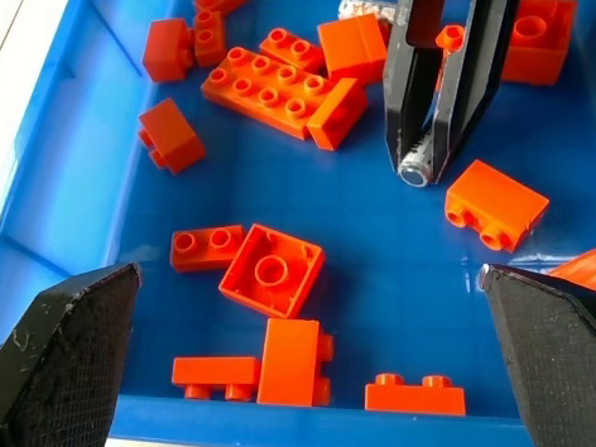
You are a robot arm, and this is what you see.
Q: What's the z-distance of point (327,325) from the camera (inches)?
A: 6.9
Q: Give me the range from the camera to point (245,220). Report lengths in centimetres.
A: 20.3
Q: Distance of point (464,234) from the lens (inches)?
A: 7.3
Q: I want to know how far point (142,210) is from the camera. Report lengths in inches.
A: 8.4
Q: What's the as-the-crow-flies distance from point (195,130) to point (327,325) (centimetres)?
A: 11.1
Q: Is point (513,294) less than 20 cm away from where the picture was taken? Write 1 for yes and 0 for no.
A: 1
